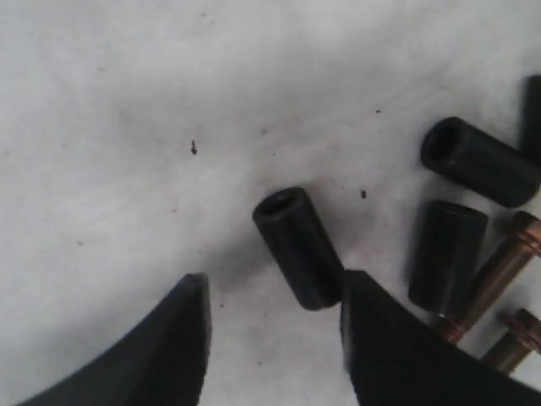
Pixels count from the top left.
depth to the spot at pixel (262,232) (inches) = 5
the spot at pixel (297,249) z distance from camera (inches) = 5
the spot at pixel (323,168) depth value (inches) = 6
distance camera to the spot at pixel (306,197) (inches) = 5
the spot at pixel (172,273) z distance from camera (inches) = 5
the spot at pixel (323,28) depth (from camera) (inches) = 5
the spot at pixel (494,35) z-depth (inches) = 6
